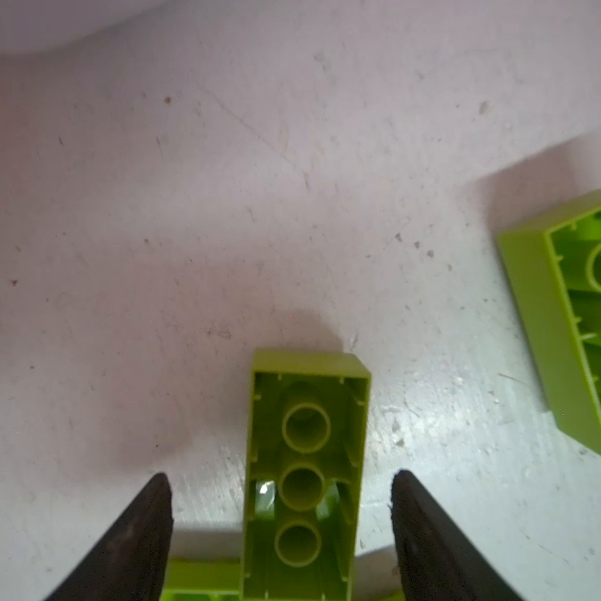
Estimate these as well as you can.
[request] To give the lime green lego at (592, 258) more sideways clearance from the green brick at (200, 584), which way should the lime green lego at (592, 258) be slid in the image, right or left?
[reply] Right
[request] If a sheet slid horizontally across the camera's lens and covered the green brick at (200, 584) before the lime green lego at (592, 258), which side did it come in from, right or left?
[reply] Left
